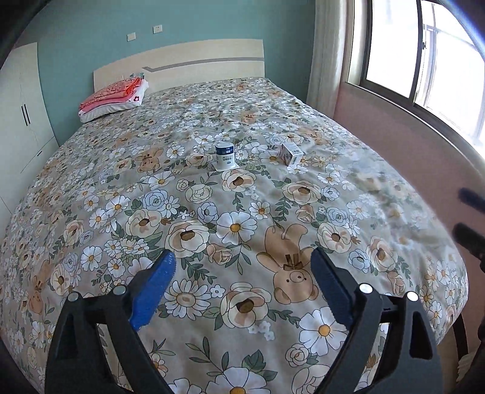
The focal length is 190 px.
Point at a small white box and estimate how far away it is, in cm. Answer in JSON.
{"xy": [290, 153], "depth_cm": 49.4}
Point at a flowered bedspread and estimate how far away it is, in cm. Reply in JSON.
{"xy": [243, 319], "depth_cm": 23.1}
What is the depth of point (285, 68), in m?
1.581
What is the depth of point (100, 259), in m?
0.282
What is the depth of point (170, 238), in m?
0.337
